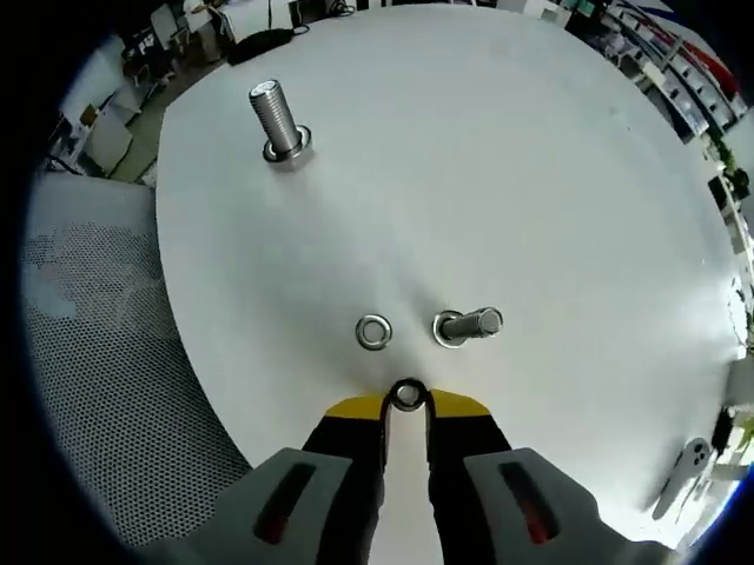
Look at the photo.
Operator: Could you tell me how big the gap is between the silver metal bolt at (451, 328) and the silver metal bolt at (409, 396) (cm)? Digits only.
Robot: 2.7
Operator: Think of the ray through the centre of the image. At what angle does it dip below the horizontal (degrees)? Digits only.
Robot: 77
